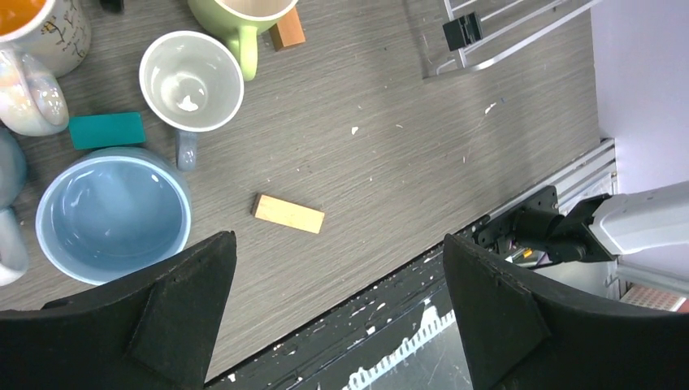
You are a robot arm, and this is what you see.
The lateral shift required before the jaws line up with the wooden block at (274, 210) is 0.070m left.
In the photo, the light blue cup at (113, 215) is found to the left of the gripper.
The approach-axis offset between the TCP and the wooden block at (274, 210) is 0.140m.
